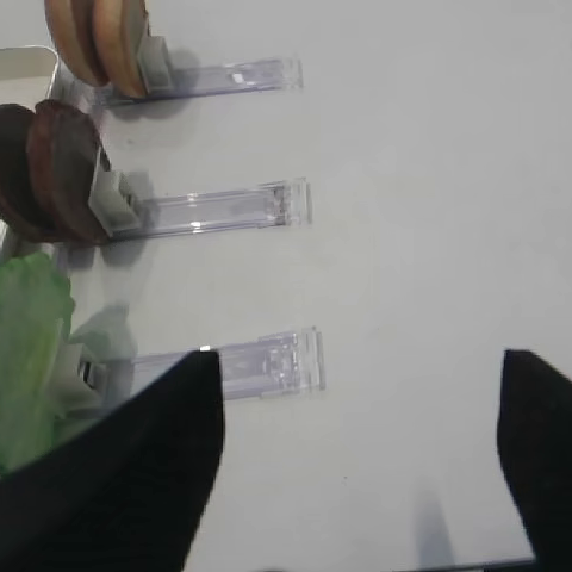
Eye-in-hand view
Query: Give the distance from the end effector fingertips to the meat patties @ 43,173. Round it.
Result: That's about 29 cm.
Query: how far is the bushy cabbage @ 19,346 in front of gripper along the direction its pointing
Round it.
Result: 14 cm forward.
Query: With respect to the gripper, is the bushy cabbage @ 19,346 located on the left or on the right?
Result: My answer: left.
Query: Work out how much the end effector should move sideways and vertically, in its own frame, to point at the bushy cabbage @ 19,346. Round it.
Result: Go 16 cm left and 7 cm down.
